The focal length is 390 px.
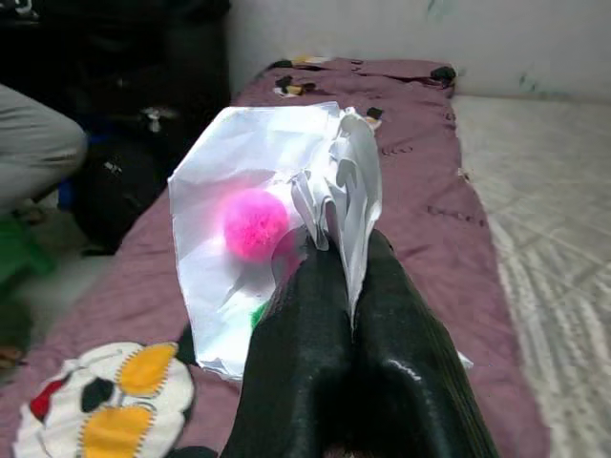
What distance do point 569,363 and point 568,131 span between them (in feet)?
2.517

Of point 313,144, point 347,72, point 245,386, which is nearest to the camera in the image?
point 245,386

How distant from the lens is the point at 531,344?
1.652 ft

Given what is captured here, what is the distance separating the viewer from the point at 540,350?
19.55 inches

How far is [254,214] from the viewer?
107 mm

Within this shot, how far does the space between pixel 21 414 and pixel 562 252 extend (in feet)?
2.570

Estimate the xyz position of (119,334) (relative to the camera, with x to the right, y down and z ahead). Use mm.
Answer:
(-235, 140, 498)

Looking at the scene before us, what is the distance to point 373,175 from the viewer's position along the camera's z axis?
0.289 feet

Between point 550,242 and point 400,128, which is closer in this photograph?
point 550,242

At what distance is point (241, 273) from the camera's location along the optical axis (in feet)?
0.368

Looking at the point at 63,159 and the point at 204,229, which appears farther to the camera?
the point at 63,159

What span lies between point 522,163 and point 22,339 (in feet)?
4.136

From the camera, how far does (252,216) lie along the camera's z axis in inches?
4.22

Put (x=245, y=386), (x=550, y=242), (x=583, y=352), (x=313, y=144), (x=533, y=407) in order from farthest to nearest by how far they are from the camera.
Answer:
(x=550, y=242) > (x=583, y=352) > (x=533, y=407) > (x=313, y=144) > (x=245, y=386)

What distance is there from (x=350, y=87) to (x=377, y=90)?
7.8cm

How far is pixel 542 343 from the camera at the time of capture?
504 mm

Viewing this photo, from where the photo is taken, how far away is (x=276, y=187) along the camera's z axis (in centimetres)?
11.0

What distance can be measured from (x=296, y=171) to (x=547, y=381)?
50.1 cm

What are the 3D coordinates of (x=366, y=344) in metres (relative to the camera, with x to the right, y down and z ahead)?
(0.010, 0.018, 0.060)

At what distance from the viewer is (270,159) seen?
11.2cm

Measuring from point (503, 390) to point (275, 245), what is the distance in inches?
16.71

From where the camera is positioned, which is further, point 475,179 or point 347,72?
point 347,72

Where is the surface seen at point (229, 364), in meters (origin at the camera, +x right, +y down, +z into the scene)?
(-0.020, 0.038, 0.107)
